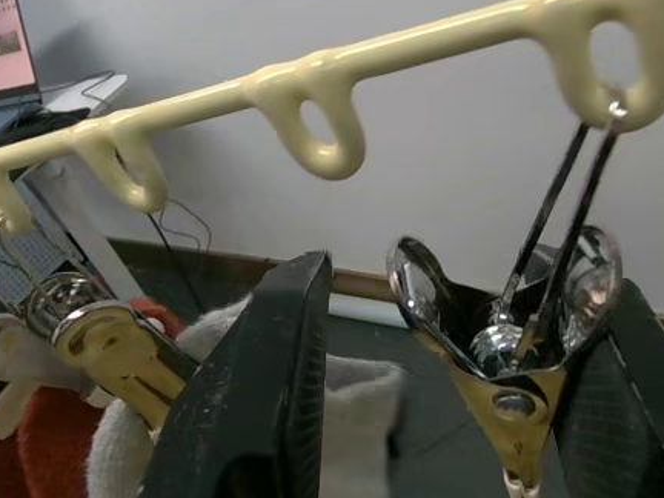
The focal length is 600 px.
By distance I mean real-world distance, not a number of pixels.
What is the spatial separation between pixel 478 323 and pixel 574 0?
1.68 inches

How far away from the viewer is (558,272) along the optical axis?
0.251 ft

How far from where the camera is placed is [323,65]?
7.7 cm

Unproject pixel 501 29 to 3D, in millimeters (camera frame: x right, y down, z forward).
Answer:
(20, -26, 67)

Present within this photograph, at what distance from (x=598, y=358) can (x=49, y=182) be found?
1074 mm

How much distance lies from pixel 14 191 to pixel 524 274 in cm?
9.3

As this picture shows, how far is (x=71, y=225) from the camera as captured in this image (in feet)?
3.453

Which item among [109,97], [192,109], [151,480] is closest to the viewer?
[151,480]

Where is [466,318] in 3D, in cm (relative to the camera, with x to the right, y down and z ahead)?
(1.8, 0.9, 8.0)

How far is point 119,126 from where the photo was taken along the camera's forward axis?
0.092m

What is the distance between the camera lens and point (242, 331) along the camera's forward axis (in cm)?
7.6

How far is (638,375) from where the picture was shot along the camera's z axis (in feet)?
0.210

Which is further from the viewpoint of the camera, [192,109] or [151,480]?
[192,109]

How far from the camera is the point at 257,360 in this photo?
7.2 cm

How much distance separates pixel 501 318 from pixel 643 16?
41 mm

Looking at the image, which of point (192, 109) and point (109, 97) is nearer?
point (192, 109)

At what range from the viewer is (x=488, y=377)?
0.076 metres

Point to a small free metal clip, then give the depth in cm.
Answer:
(506,351), 7.7 cm
